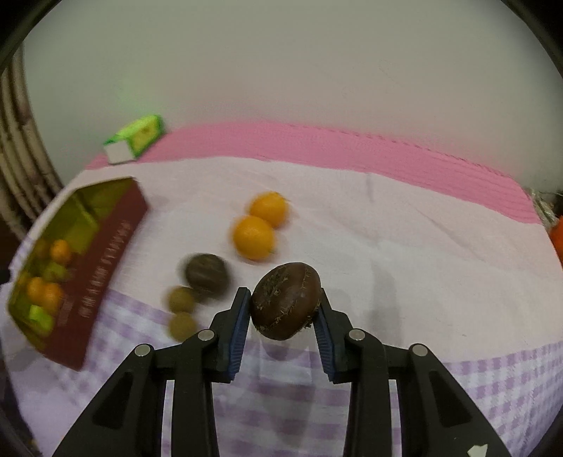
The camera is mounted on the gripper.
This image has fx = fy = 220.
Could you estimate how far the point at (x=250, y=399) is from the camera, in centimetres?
11.7 centimetres.

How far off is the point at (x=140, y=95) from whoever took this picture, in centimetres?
36.3 centimetres.

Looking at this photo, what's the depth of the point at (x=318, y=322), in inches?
3.7 inches.

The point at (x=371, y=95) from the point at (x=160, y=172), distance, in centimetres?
39.9 centimetres.

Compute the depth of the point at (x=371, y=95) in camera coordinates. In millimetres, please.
309 millimetres.

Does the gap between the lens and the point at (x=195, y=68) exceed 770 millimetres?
No.

